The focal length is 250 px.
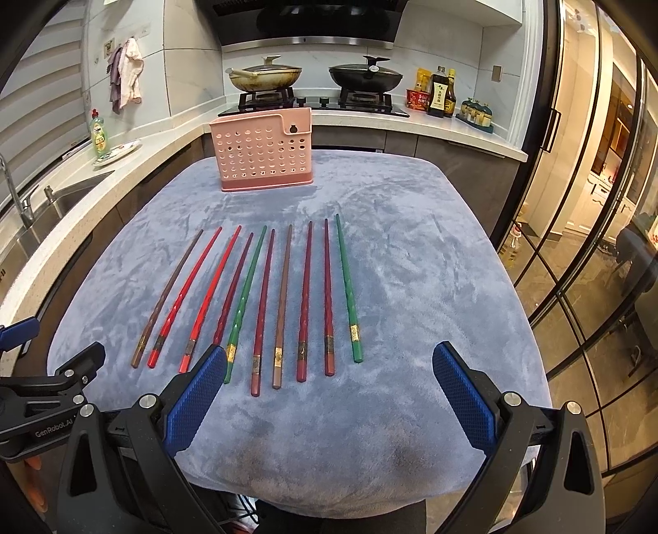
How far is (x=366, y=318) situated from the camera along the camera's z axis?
10.15 inches

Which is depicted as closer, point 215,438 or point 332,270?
point 215,438

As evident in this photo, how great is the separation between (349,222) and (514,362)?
0.295 metres

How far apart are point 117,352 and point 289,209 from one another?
33.0cm

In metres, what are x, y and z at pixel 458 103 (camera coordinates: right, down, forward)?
(0.749, -1.011, 1.095)

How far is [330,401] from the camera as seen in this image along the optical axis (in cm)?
19.8

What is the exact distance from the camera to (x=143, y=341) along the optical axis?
22.3cm

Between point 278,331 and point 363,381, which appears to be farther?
point 278,331

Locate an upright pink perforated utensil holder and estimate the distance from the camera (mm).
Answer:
(262,153), 408 mm

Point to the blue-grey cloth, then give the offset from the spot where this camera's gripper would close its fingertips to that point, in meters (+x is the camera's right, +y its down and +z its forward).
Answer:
[411,267], offset (0.102, -0.048, 0.183)

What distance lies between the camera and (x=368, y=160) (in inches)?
22.27

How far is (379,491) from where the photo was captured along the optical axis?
0.464ft

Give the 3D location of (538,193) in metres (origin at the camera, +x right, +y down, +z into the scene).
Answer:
(1.977, -0.790, 1.730)

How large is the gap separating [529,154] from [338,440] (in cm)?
124.8

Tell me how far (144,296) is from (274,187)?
0.304 m

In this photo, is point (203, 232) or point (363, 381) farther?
point (203, 232)

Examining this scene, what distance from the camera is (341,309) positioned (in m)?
0.267

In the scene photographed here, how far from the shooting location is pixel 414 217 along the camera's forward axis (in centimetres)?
39.1

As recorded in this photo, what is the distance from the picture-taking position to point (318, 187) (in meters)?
0.457
